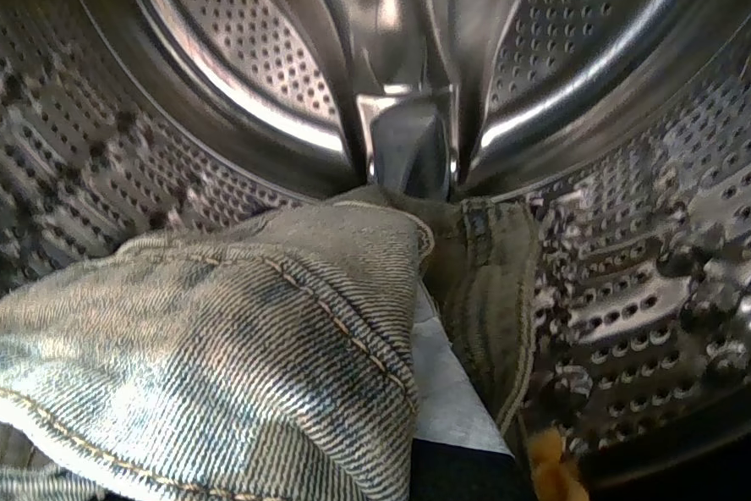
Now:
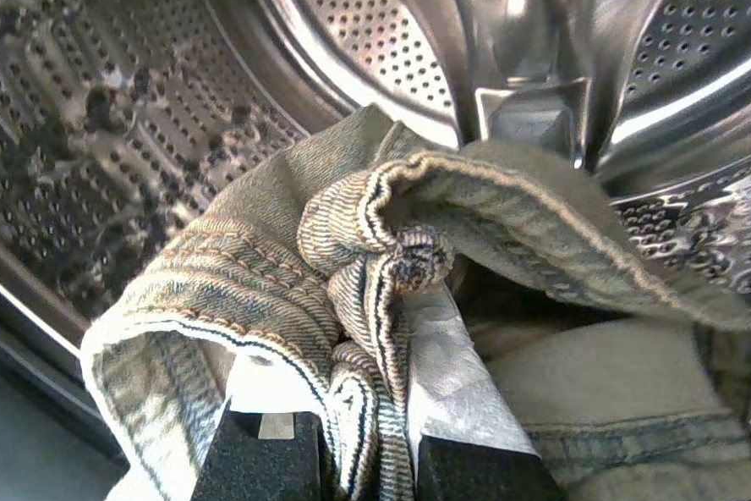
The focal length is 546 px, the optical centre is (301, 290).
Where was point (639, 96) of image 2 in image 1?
[501, 104]
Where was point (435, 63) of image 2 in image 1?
[318, 72]
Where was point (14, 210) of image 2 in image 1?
out of view
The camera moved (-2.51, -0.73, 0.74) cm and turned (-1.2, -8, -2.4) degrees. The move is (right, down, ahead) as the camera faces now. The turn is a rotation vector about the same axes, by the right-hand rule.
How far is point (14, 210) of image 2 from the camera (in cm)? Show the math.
Match in image 1: out of view, so can't triangulate
Depth by eye: about 30.5 cm
